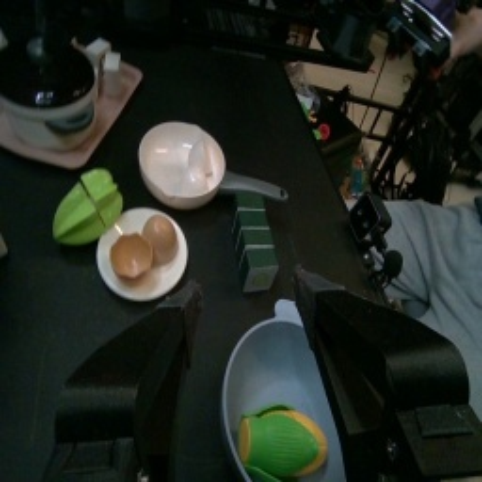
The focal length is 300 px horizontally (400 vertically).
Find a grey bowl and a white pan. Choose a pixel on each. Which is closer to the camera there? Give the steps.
Grey bowl: pixel (255, 379), depth ≈ 28.2 cm
White pan: pixel (185, 164), depth ≈ 41.3 cm
Compare the depths: 28.2 < 41.3
Answer: grey bowl
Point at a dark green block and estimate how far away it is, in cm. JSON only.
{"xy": [251, 243], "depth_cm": 33.7}
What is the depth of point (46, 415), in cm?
24.1
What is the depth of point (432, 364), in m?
0.07
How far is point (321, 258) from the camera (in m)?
0.40
